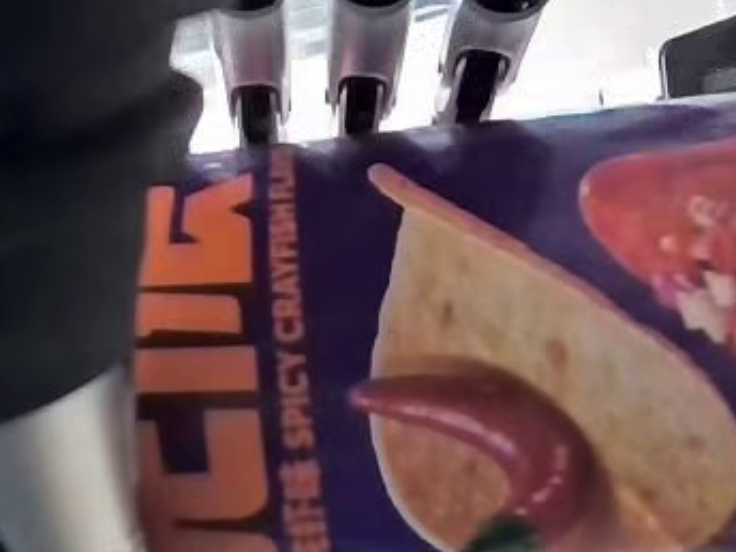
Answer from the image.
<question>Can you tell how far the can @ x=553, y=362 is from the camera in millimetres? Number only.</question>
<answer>92</answer>
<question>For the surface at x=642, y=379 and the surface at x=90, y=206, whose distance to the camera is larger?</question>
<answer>surface at x=642, y=379</answer>
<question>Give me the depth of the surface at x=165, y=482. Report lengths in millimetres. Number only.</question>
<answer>85</answer>
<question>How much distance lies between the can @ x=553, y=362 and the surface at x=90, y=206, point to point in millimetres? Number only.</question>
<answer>64</answer>
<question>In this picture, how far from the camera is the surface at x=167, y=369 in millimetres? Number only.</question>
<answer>87</answer>
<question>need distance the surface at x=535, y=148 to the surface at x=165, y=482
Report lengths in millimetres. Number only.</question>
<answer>72</answer>
